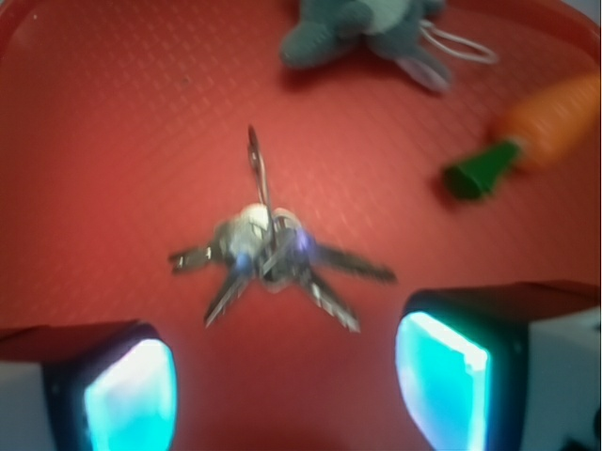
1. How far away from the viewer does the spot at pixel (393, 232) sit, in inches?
Roughly 5.5 in.
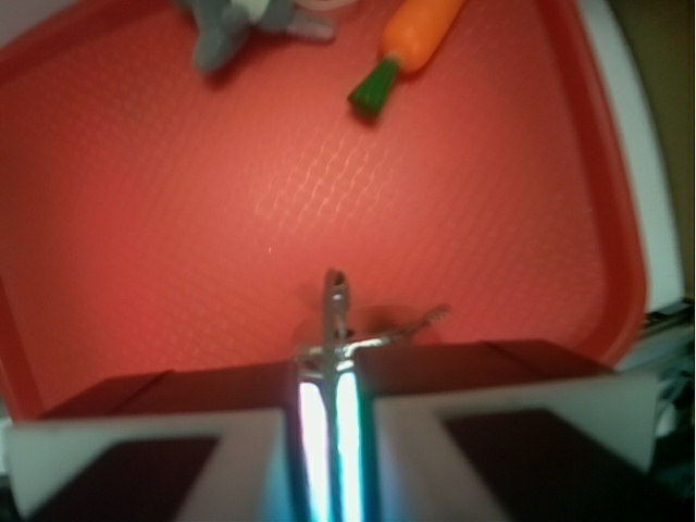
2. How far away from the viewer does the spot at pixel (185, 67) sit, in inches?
Roughly 8.0 in.
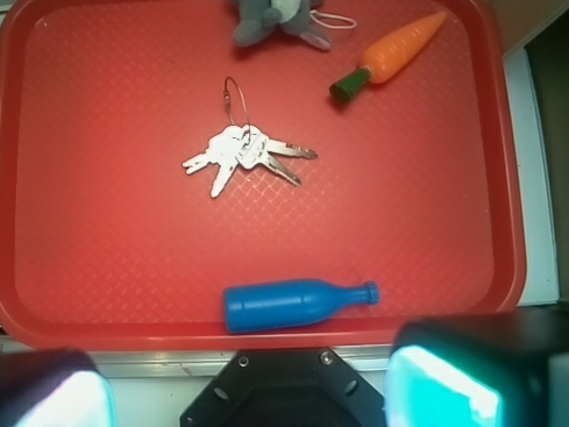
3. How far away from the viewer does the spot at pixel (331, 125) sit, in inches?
Roughly 12.1 in.
